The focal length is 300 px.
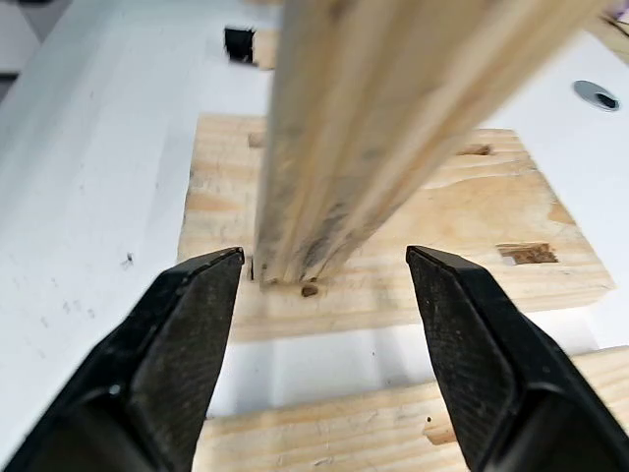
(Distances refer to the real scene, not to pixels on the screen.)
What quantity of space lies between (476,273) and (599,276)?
15.9cm

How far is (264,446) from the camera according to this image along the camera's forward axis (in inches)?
4.45

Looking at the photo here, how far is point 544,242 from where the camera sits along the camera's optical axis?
0.568 ft

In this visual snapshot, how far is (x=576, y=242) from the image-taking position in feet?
0.581

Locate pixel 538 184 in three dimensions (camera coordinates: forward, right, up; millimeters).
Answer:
(199, 144, 40)

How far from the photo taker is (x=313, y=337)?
0.507 feet

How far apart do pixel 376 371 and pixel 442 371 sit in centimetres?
8.2

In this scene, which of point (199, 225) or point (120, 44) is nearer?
point (199, 225)

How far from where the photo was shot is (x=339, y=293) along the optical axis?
15.2 centimetres

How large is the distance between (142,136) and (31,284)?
119mm

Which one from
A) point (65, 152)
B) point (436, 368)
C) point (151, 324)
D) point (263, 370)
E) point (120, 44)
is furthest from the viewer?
point (120, 44)

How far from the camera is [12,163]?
188 millimetres

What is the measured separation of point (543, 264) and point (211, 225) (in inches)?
7.32

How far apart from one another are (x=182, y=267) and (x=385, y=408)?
10.1cm

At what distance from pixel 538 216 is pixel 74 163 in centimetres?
29.5

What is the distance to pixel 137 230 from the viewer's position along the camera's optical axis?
0.573ft

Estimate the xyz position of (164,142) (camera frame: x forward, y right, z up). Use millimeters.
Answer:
(215, -113, 74)

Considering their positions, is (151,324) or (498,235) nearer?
(151,324)

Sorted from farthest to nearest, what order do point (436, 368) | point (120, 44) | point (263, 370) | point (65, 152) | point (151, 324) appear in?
1. point (120, 44)
2. point (65, 152)
3. point (263, 370)
4. point (436, 368)
5. point (151, 324)

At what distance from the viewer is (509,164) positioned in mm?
207

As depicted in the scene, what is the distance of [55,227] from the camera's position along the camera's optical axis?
0.169 m

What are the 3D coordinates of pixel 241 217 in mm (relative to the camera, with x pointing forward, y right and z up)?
(168, -45, 15)

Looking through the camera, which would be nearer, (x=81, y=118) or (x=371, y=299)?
(x=371, y=299)
